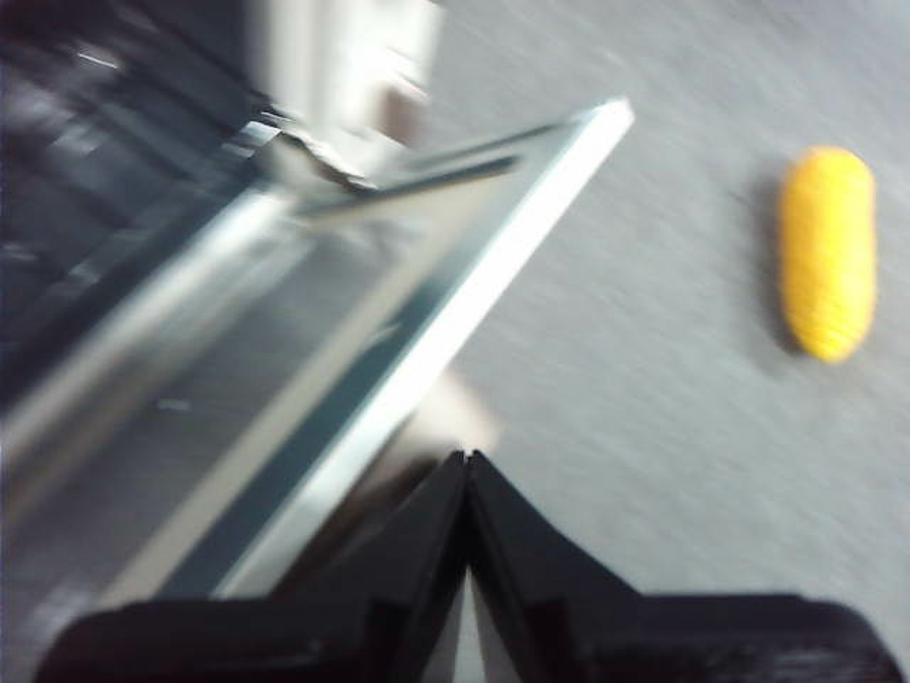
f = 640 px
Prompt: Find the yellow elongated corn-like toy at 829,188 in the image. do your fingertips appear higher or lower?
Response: lower

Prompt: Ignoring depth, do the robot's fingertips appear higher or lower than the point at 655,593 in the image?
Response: higher

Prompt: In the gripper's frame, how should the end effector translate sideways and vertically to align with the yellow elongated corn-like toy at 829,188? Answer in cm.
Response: right: 19.9 / up: 2.5

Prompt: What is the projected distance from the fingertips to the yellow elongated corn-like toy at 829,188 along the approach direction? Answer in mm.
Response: 260

